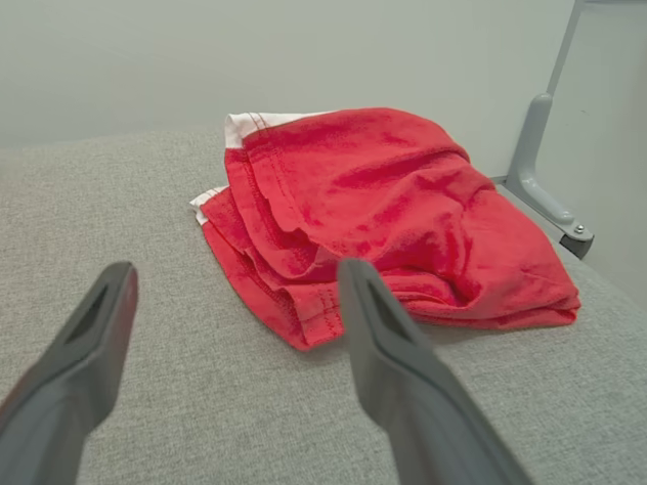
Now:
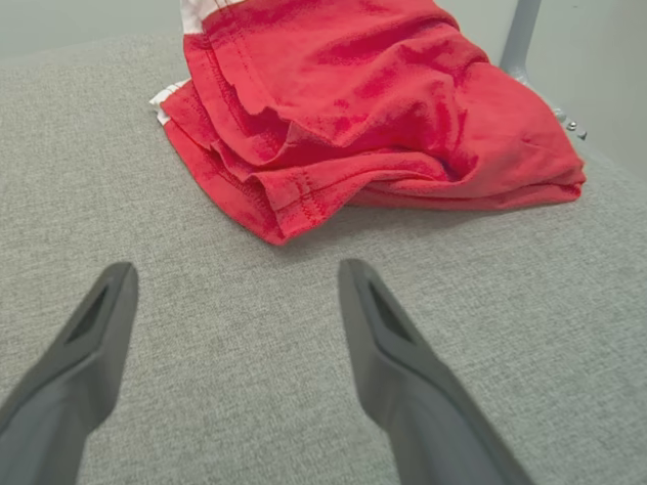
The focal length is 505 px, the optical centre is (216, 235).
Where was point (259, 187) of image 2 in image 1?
[288, 298]
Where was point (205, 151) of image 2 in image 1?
[238, 254]
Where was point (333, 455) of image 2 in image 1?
out of view
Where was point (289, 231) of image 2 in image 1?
[312, 340]
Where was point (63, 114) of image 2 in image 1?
[111, 206]
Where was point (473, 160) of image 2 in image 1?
[477, 287]
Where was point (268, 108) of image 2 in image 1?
[299, 229]
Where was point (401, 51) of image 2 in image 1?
[416, 180]
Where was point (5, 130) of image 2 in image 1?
[59, 218]
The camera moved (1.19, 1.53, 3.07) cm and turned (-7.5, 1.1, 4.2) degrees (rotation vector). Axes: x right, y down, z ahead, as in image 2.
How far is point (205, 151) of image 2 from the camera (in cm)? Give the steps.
In image 1: (238, 254)
Lens distortion: small
With the camera's turn undone = (238, 254) rotated by (7.5, -1.1, -4.2) degrees = (227, 187)
Disparity in y = 187 - 151 = 36 px
Pixels from centre = 187 - 235 = -48 px
Depth = (focal length * move down - pixels from centre * move ahead) / disparity = (505 * 1.53 - (-48) * 3.07) / 36 = (772.65 - (-147.36)) / 36 = 920.01 / 36 = 25.6 cm
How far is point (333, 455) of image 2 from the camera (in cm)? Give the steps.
In image 1: out of view, so can't triangulate
Depth: about 15.7 cm
